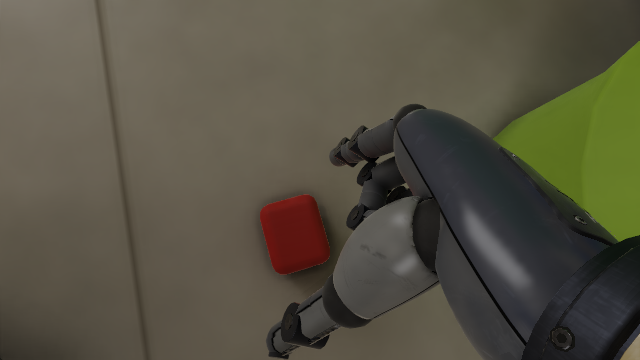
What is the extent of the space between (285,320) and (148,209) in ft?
0.65

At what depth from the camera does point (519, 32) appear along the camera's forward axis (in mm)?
355

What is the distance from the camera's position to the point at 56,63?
11.97 inches

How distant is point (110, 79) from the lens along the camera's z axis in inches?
12.04

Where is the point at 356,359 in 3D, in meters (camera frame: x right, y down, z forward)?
(0.031, 0.153, 0.281)

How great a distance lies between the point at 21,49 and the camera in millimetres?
303

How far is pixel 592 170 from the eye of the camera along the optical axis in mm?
175

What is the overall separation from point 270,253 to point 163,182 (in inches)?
4.63

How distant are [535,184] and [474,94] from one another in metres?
0.28

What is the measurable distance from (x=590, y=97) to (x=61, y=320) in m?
0.41

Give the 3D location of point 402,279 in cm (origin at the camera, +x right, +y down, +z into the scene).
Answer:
(2.5, 3.0, 9.8)

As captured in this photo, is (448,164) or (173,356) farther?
(173,356)

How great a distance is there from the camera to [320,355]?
0.28 meters

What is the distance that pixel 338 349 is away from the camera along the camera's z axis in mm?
282

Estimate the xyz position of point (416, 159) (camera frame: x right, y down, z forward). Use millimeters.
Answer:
(32, -7, 111)

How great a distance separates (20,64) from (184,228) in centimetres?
21.4

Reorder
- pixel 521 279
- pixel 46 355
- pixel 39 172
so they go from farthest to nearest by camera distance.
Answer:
pixel 39 172
pixel 46 355
pixel 521 279

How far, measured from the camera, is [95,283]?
10.78 inches

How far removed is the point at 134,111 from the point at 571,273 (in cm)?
33.3

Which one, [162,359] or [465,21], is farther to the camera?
[465,21]

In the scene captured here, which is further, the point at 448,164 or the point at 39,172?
the point at 39,172

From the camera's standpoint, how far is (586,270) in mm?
62

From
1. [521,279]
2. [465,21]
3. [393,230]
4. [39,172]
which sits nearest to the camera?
[521,279]
